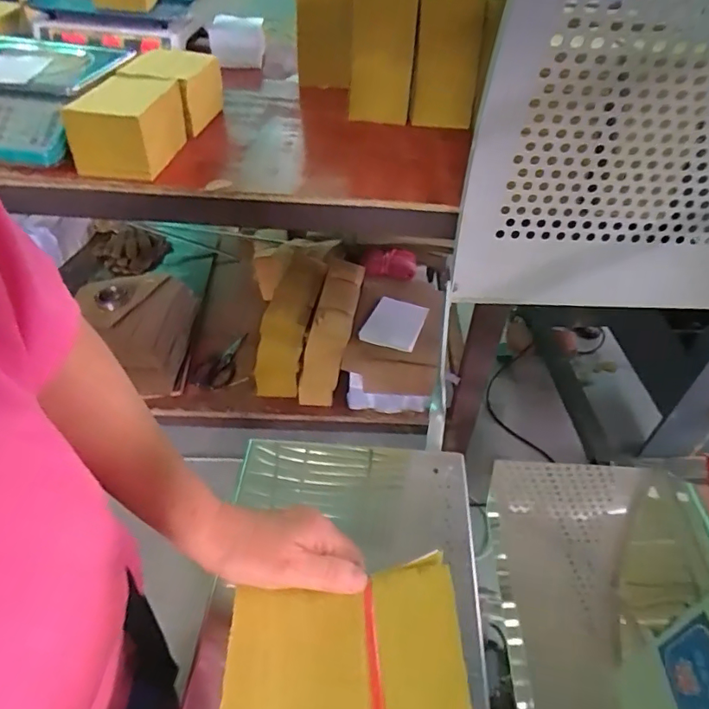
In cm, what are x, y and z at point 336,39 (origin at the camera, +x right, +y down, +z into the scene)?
(-3.5, -63.9, 101.9)

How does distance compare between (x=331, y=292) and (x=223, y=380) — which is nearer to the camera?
(x=331, y=292)

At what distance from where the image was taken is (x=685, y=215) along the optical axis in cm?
62.7

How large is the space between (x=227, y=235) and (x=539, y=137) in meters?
1.061

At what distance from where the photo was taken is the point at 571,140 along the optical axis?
563mm

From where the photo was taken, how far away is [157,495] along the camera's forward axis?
369 millimetres

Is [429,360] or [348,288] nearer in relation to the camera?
[429,360]

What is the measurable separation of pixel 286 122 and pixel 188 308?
505 millimetres

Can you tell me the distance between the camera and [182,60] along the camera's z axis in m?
0.907

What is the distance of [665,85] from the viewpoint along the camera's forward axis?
50.9 cm

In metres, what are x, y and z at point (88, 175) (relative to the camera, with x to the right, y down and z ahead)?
(-0.394, -0.266, 0.773)

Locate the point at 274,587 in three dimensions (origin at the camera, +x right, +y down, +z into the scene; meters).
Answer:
(-0.056, 0.165, 0.369)

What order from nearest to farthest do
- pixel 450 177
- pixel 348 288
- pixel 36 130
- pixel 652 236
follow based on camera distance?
pixel 652 236 → pixel 36 130 → pixel 450 177 → pixel 348 288

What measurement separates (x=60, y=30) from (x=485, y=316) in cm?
102.5

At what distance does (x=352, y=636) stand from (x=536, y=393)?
4.682ft

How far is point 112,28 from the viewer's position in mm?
1065

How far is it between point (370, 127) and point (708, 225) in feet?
2.025

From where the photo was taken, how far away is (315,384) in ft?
3.599

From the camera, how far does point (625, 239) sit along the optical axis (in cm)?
64.9

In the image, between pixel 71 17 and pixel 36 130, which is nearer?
pixel 36 130

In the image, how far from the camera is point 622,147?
0.564 m

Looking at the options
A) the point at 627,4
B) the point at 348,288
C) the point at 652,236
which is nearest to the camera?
the point at 627,4

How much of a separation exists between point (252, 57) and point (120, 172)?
1.986 feet
